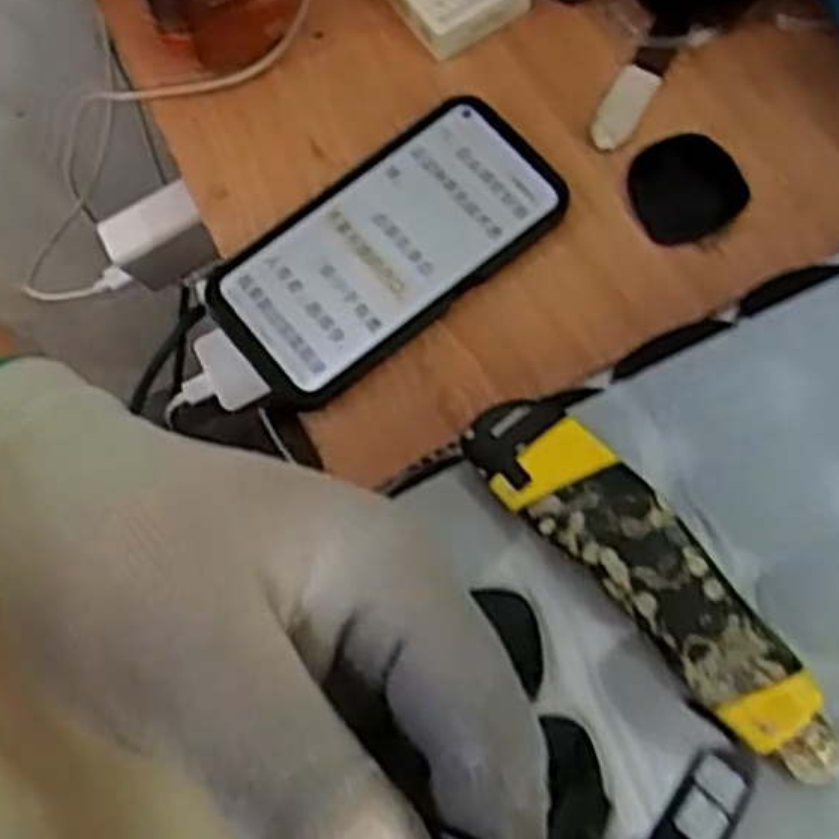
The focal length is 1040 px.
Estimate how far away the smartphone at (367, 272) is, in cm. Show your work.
Opposite edges: (241, 356), (523, 139)
Actual size across the view ≈ 16.4 cm
Size in pixels = sqrt((523 - 241)^2 + (356 - 139)^2) = 356 px
Distance from the camera = focal length * actual size / size in pixels = 1040 * 16.4 / 356 = 47.9 cm
